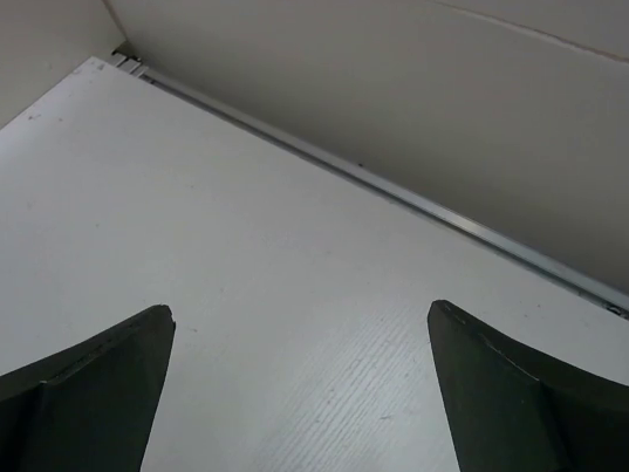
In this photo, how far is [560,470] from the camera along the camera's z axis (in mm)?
68

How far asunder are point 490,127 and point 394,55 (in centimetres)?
8.4

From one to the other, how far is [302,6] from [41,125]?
359 millimetres

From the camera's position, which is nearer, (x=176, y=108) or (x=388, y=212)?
(x=388, y=212)

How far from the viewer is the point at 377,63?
0.349 metres

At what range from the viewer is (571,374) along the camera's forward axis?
85 mm

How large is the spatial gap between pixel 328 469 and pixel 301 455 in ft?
0.064

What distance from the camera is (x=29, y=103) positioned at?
1.835ft

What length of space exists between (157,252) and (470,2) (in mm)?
303

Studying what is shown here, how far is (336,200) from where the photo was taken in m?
0.399

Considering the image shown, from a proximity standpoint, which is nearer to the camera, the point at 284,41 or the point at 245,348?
the point at 245,348

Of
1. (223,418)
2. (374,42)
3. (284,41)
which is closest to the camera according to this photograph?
(223,418)

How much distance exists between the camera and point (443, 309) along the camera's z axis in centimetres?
13.3

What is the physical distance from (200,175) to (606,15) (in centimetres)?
33.7

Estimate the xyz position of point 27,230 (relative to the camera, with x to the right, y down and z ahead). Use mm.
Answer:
(-280, -6, 449)

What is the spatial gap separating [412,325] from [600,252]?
0.152 m

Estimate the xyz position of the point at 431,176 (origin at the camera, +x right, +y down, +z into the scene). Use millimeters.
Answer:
(102, -52, 407)

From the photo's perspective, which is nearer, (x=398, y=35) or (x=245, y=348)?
(x=398, y=35)

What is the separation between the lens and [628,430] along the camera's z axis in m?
0.053

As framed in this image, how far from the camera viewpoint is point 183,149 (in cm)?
47.0

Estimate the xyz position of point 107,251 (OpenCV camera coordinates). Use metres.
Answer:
(-0.187, 0.014, 0.416)

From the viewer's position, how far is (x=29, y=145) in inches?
20.47

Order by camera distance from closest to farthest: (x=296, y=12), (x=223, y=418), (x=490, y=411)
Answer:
1. (x=490, y=411)
2. (x=223, y=418)
3. (x=296, y=12)
